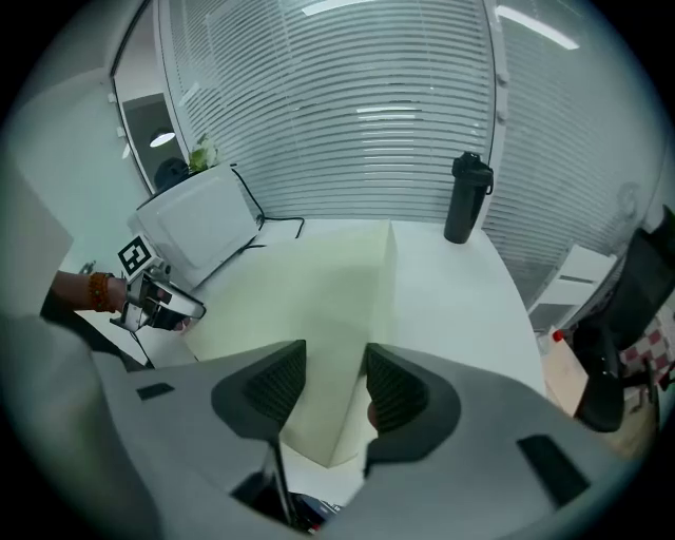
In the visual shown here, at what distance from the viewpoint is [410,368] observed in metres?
0.065

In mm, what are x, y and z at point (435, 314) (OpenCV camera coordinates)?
(164, 82, 242)

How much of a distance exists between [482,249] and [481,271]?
0.297 ft

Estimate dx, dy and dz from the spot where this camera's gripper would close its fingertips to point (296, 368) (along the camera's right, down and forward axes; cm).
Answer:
(-2.1, 1.6, -1.1)

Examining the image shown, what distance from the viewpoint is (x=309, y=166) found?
438mm

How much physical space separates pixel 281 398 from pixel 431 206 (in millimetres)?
528

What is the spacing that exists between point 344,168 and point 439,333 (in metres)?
0.464

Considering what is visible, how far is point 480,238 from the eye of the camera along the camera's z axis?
355 millimetres

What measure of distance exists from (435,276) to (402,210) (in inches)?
9.80

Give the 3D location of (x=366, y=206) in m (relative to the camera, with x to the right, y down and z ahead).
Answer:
(0.087, -0.189, 0.479)

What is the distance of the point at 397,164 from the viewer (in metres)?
0.374

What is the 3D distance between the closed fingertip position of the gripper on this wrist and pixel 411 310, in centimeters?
20.1

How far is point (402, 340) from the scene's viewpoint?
0.225 m

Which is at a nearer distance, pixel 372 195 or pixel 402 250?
pixel 402 250

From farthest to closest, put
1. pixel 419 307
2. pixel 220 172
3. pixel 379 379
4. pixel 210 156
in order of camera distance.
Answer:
pixel 220 172 → pixel 210 156 → pixel 419 307 → pixel 379 379

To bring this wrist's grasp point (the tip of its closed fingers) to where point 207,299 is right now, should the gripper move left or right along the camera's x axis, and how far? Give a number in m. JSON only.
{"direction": "left", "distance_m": 0.321}

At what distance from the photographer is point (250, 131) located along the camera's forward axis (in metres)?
0.387

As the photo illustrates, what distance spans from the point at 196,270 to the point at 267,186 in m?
0.368

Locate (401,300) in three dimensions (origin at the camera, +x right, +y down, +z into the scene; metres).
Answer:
(0.113, 0.061, 0.274)

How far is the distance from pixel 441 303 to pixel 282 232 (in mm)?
484

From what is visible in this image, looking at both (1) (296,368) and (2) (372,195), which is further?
(2) (372,195)

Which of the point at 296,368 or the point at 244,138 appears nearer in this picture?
the point at 296,368

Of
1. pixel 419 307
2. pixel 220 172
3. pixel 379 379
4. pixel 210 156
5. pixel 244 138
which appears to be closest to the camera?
pixel 379 379

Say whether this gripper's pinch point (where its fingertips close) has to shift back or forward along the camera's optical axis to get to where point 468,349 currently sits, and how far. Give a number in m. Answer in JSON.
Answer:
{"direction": "forward", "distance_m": 0.081}

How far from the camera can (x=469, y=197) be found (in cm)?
27.4

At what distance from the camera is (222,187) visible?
34.5 cm

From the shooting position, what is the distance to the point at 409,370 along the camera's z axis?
0.063 metres
